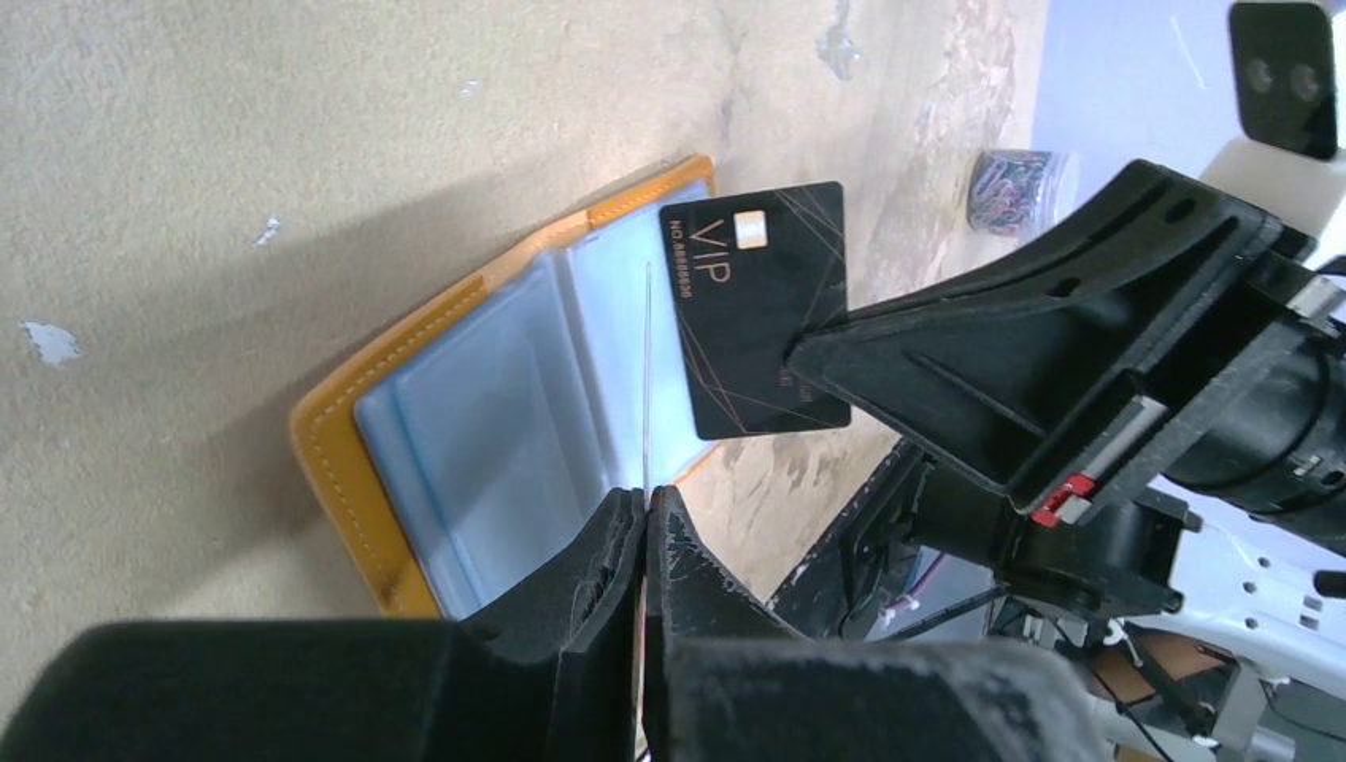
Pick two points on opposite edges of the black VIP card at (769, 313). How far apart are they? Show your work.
Real span ≈ 5.3 cm
Edge pixels: (680, 326), (846, 302)
Span in the image = √((846 − 680)² + (326 − 302)²) = 168 px
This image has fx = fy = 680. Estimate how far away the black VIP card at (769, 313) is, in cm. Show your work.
Distance from the camera = focal length × real span / span in the image = 680 × 5.3 / 168 = 21.5 cm
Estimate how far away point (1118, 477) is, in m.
0.194
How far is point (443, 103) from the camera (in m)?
0.148
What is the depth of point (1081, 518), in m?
0.203
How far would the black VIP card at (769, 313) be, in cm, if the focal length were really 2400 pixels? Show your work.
Distance from the camera = focal length × real span / span in the image = 2400 × 5.3 / 168 = 75.7 cm
